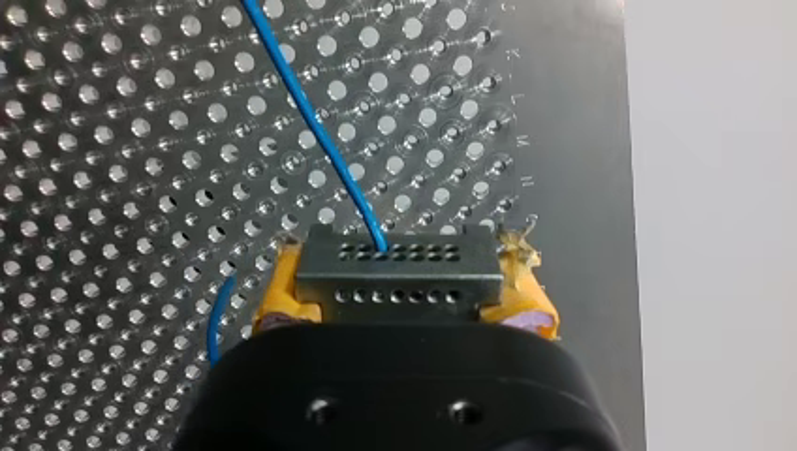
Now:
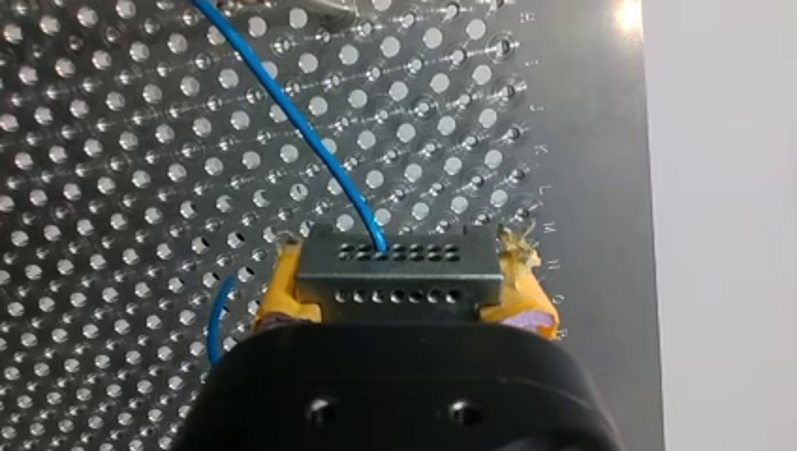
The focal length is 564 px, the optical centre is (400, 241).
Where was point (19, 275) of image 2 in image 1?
out of view
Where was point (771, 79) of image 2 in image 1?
out of view
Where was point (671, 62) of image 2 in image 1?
out of view
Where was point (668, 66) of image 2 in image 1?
out of view
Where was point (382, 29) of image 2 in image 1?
out of view
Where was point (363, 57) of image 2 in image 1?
out of view
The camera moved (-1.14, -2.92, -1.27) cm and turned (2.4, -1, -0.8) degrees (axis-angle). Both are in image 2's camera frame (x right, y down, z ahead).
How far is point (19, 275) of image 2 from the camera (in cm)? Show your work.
Match in image 1: out of view, so can't triangulate
Depth by eye ≈ 30.9 cm
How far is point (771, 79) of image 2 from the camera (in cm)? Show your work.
Match in image 1: out of view, so can't triangulate
Depth by eye ≈ 29.4 cm
